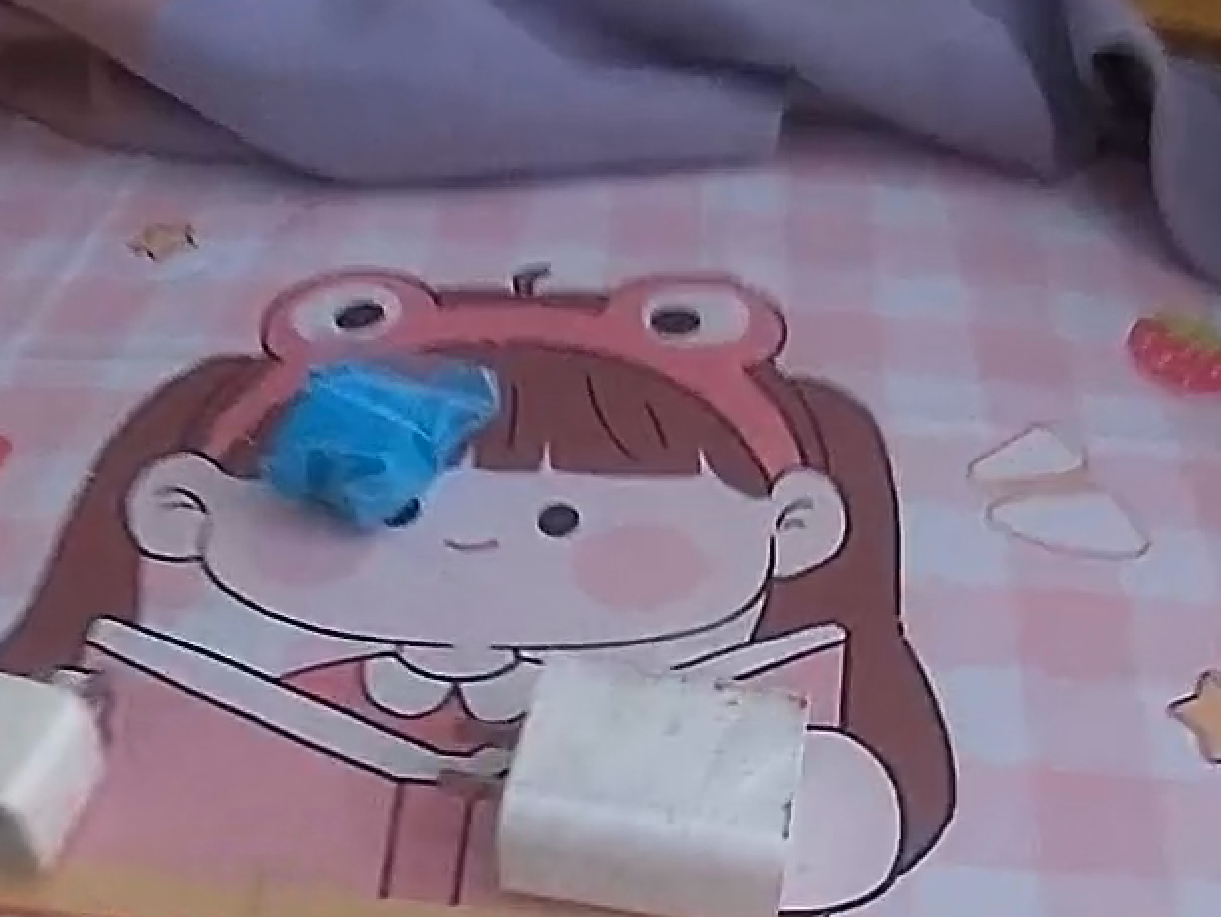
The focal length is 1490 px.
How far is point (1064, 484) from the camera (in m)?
0.357
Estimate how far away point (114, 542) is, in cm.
34.3
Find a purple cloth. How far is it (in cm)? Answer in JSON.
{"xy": [482, 30], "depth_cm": 42.4}
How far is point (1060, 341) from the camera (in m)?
0.398
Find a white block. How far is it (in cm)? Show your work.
Location: (647, 792)
Endpoints: (509, 769), (792, 815)
Apparent size = √((792 − 509)² + (815 − 769)²) = 287 px
True size ≈ 5.0 cm
Depth = focal length × true size ÷ apparent size = 1490 × 5.0 ÷ 287 = 26.0 cm
